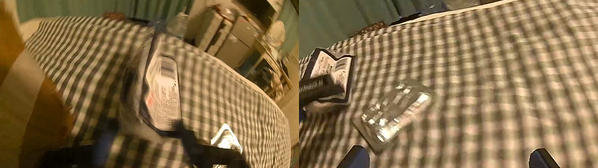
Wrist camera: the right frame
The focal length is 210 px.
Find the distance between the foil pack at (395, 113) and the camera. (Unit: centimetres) Close to 24.0 centimetres.
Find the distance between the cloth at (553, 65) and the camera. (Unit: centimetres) Close to 21.9 centimetres.
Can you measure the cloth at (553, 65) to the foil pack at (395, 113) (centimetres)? The distance is about 19.0 centimetres.
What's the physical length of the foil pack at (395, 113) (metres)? My estimate is 0.098 metres.
